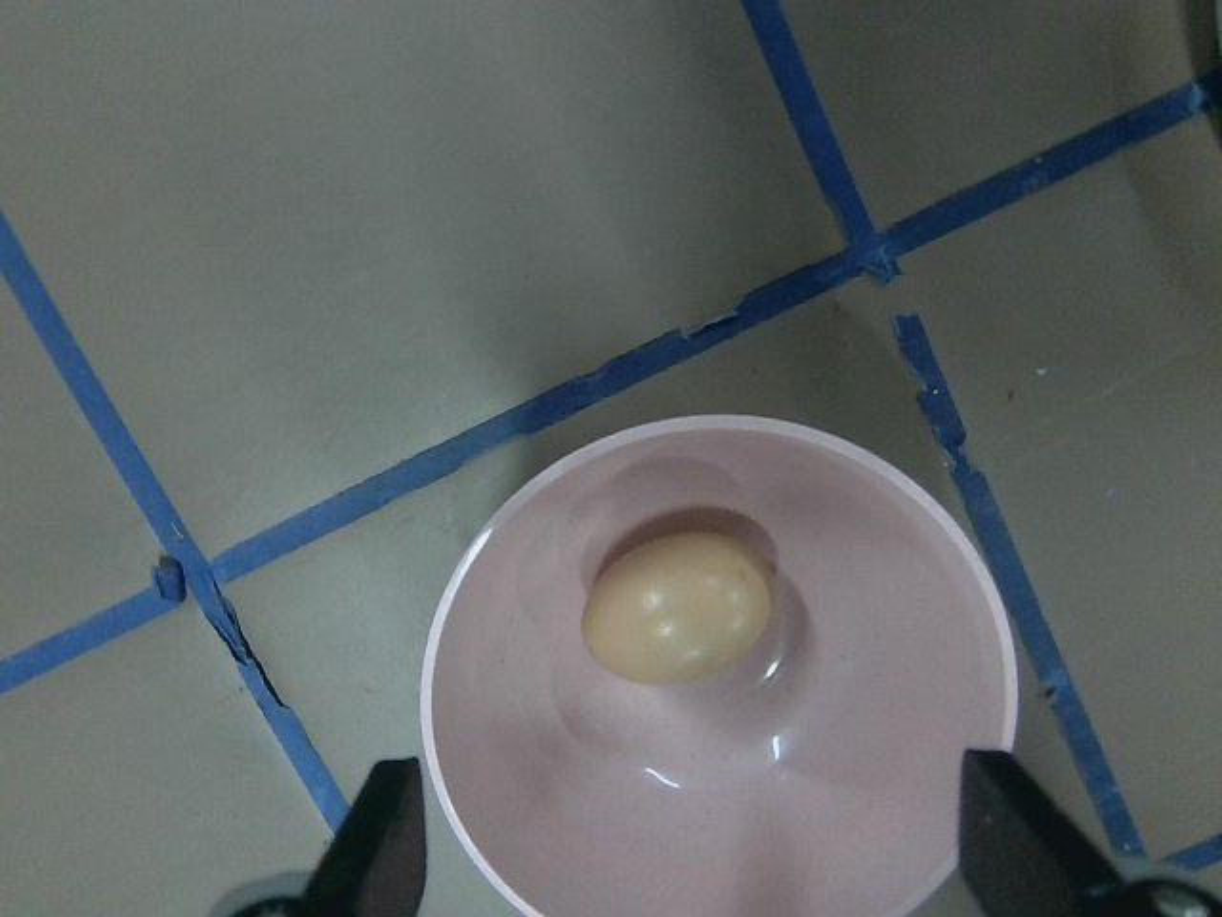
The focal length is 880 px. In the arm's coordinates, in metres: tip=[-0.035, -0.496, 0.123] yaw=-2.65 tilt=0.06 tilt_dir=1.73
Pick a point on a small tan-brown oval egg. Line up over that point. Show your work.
Small tan-brown oval egg: at (680, 606)
Where the gripper would land: (667, 618)
Offset right in the image: about 0.004 m
Offset up in the image: about 0.003 m
Image right, in the arm's axes = (cos(yaw), sin(yaw)) = (cos(-2.65), sin(-2.65)) = (-0.882, -0.472)
Image up, in the arm's axes = (-sin(yaw), cos(yaw)) = (0.472, -0.882)
Move = offset right * image right + offset up * image up = 0.004 * (-0.882, -0.472) + 0.003 * (0.472, -0.882) = (-0.002, -0.005) m
Goal = tip + move = (-0.035, -0.496) + (-0.002, -0.005) = (-0.037, -0.501) m
Distance to move = sqrt((-0.002)^2 + (-0.005)^2) = 0.005 m
Lined up before moving (within 0.02 m)? 0.005 < 0.02, so yes
